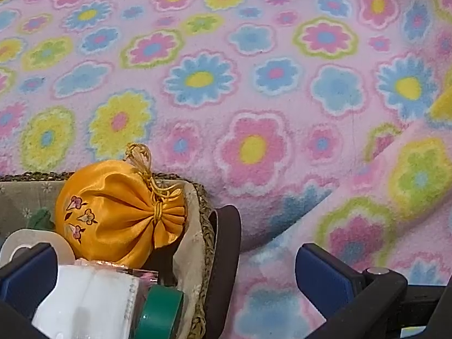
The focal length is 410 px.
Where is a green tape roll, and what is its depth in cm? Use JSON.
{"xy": [160, 317], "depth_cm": 20.5}
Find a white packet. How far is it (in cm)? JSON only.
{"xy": [87, 308], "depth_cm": 20.1}
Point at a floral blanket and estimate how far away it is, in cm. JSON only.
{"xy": [169, 50], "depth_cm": 41.6}
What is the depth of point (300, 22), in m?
0.42
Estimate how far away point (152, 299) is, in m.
0.21
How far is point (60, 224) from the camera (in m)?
0.28
